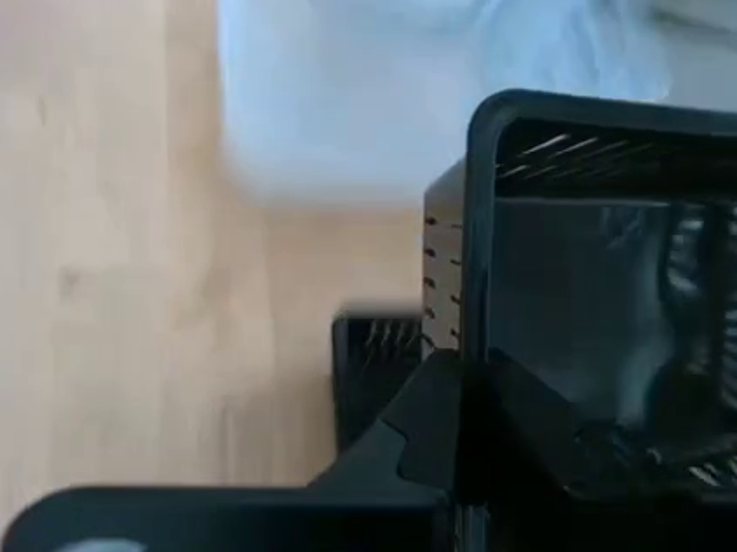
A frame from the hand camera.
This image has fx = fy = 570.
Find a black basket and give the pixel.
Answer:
(683, 305)
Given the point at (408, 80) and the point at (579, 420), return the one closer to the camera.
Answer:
point at (579, 420)
